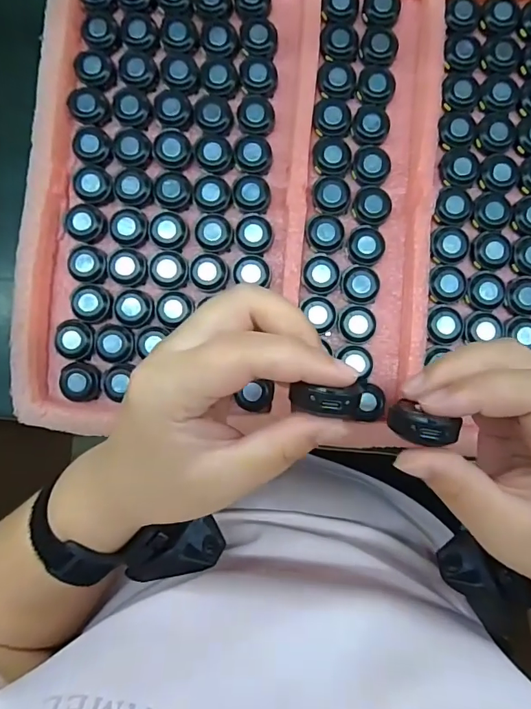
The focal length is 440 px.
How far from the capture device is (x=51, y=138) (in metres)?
0.355

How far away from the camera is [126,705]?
7.28 inches

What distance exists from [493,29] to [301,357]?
0.353 metres

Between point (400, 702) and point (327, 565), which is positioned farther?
point (327, 565)

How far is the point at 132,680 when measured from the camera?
19.2 cm

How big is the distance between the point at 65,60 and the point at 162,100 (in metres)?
0.085

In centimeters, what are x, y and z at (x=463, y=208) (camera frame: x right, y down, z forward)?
(15.3, -11.3, 32.9)

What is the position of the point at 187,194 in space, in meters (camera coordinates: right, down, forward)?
(-0.059, -0.125, 0.350)

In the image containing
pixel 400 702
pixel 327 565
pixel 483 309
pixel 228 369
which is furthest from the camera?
pixel 483 309

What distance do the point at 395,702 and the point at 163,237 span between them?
0.319 metres

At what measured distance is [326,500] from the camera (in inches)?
14.27

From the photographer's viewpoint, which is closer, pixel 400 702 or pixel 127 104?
pixel 400 702

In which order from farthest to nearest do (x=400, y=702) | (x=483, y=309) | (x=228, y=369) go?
(x=483, y=309) → (x=400, y=702) → (x=228, y=369)

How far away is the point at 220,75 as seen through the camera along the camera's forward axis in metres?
0.349

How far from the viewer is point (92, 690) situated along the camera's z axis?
18.7cm

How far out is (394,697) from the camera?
8.12 inches

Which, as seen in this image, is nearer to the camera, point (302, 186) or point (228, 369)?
point (228, 369)

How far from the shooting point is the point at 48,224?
357mm

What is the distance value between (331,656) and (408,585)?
78mm

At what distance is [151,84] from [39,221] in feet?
0.452

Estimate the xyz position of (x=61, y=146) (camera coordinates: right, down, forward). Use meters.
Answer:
(-0.157, -0.163, 0.359)

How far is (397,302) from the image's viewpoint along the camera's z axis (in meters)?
0.343
